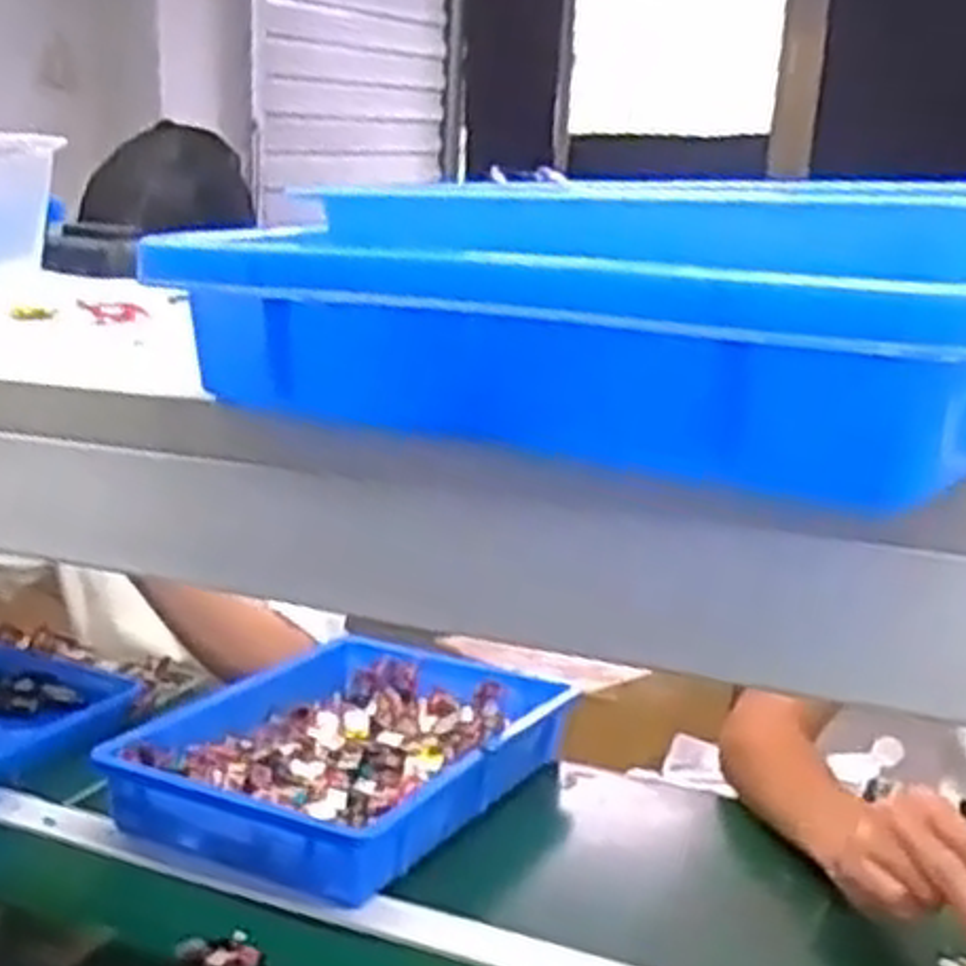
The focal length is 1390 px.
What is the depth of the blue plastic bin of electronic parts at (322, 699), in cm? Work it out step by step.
Edge pixels: (166, 849), (563, 683)
Physical size ≈ 35.1 cm
Apparent size = √((563 − 166)² + (849 − 683)²) = 430 px
Depth = focal length × physical size ÷ apparent size = 1390 × 35.1 ÷ 430 = 113.5 cm
